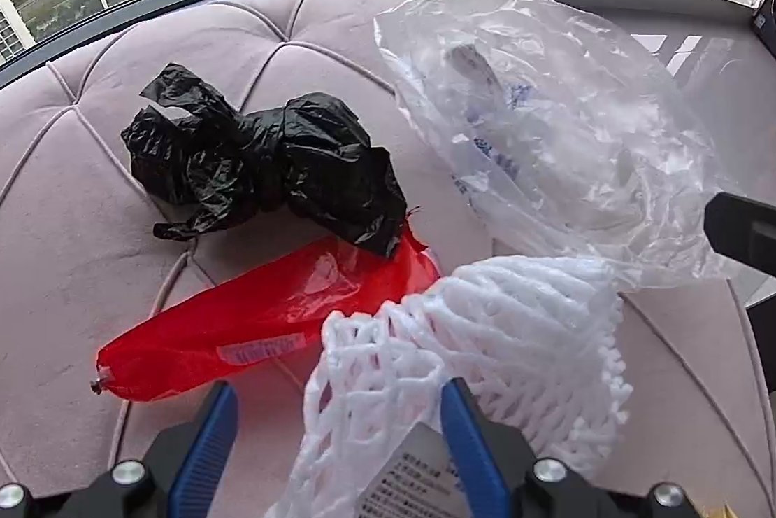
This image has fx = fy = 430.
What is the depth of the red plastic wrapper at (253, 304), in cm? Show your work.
True size ≈ 3.6 cm
Edge pixels: (240, 274), (278, 358)
Apparent size = √((278 − 240)² + (358 − 274)²) = 92 px
Depth = focal length × true size ÷ apparent size = 430 × 3.6 ÷ 92 = 16.8 cm
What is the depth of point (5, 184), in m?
0.209
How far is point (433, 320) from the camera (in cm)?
11.7
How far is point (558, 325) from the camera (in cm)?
11.1
